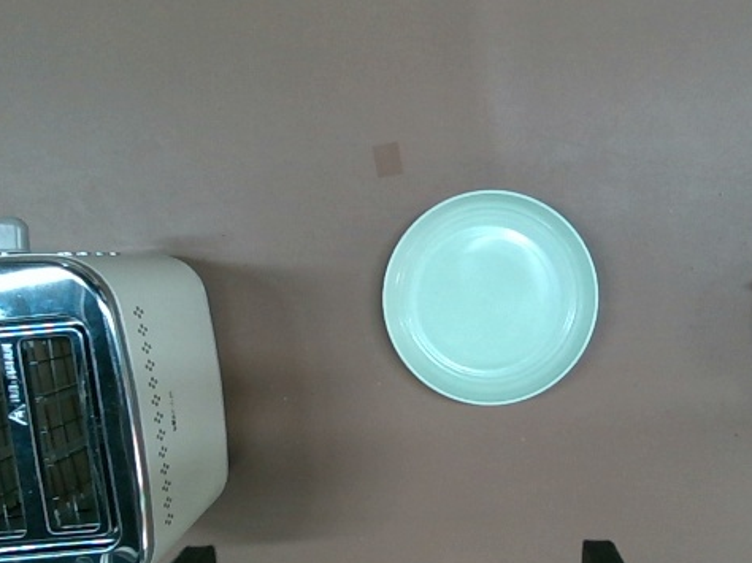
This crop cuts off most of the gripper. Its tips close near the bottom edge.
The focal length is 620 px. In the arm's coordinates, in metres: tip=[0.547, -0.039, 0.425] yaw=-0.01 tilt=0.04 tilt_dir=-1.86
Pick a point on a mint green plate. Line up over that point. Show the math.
Mint green plate: pixel (489, 294)
Where the gripper would land: (437, 333)
Offset right in the picture ≈ 0.050 m
Offset up in the picture ≈ 0.036 m
Picture right, in the arm's axes = (cos(yaw), sin(yaw)) = (cos(-0.01), sin(-0.01)) = (1.000, -0.010)
Picture up, in the arm's axes = (-sin(yaw), cos(yaw)) = (0.010, 1.000)
Move = offset right × picture right + offset up × picture up = 0.050 × (1.000, -0.010) + 0.036 × (0.010, 1.000) = (0.050, 0.035) m
Goal = tip + move = (0.547, -0.039) + (0.050, 0.035) = (0.597, -0.004) m
Length of the move = √(0.050² + 0.035²) = 0.061 m
Already lined up (within 0.02 m)? 0.061 ≥ 0.02, so no
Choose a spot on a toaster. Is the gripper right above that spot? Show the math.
Toaster: pixel (80, 424)
Where the gripper would land: (437, 333)
Offset right in the picture ≈ -0.258 m
Offset up in the picture ≈ -0.040 m
Picture right, in the arm's axes = (cos(yaw), sin(yaw)) = (cos(-0.01), sin(-0.01)) = (1.000, -0.010)
Picture up, in the arm's axes = (-sin(yaw), cos(yaw)) = (0.010, 1.000)
Move = offset right × picture right + offset up × picture up = -0.258 × (1.000, -0.010) + (-0.040) × (0.010, 1.000) = (-0.258, -0.037) m
Goal = tip + move = (0.547, -0.039) + (-0.258, -0.037) = (0.289, -0.076) m
Length of the move = √((-0.258)² + (-0.037)²) = 0.261 m
Lined up (within 0.02 m)? 0.261 ≥ 0.02, so no
